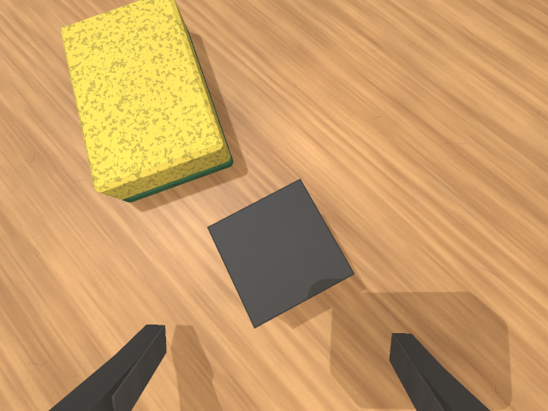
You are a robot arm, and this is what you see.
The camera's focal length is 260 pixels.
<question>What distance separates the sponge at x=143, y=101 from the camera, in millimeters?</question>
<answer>Depth: 115 mm.</answer>
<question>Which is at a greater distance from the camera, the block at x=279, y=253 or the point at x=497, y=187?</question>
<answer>The point at x=497, y=187.</answer>
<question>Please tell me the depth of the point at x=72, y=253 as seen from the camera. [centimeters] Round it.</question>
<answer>13 cm or so.</answer>
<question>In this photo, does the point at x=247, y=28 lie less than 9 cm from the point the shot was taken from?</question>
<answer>no</answer>
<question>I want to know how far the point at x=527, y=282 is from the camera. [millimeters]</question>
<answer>I'd say 114 mm.</answer>
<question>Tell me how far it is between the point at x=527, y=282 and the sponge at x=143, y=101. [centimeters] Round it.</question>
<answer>19 cm</answer>
